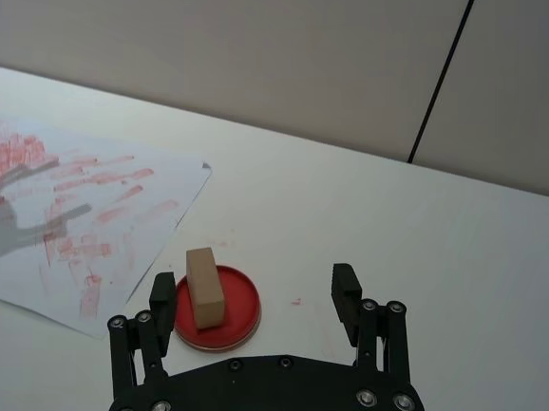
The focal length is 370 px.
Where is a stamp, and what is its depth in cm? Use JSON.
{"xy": [203, 286], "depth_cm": 23.9}
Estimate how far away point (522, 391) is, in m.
0.240
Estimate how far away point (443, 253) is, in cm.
32.2
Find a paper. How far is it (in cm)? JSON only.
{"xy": [56, 212], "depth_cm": 34.2}
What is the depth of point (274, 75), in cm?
43.0
